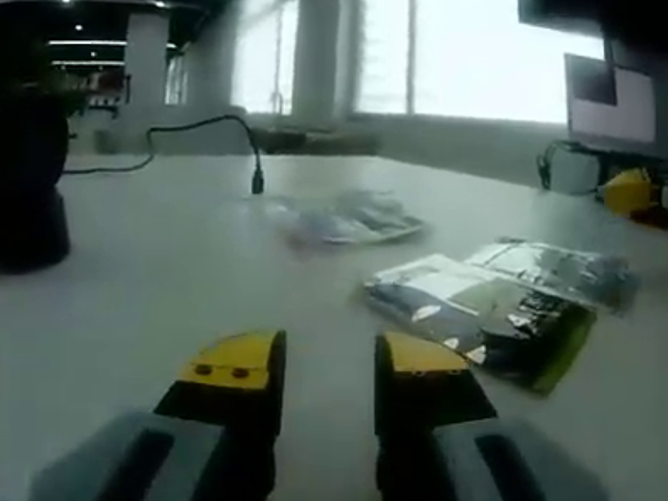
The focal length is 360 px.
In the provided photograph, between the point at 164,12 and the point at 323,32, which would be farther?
the point at 164,12

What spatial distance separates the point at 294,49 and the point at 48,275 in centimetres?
297.7

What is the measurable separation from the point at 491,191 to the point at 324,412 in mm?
692

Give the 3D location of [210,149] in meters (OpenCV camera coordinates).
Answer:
(-0.408, -0.323, 1.089)

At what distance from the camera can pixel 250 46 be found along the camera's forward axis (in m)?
3.570

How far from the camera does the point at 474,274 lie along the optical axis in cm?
27.5

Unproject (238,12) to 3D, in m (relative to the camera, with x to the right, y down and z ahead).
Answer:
(-1.230, -3.010, 3.731)

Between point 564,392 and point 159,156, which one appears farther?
point 159,156

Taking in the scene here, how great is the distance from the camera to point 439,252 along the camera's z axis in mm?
346

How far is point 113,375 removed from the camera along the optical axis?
0.141 meters

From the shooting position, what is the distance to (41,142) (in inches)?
7.55

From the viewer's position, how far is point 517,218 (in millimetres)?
497

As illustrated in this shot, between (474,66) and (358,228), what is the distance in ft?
4.937

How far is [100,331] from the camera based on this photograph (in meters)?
0.170

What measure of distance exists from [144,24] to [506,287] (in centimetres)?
553.2

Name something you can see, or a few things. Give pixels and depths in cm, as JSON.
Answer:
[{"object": "bare desk", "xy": [105, 296], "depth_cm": 20.7}]

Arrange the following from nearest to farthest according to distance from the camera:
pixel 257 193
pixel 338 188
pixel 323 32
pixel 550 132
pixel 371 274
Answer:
1. pixel 371 274
2. pixel 257 193
3. pixel 338 188
4. pixel 550 132
5. pixel 323 32

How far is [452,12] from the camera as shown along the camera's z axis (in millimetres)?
1453
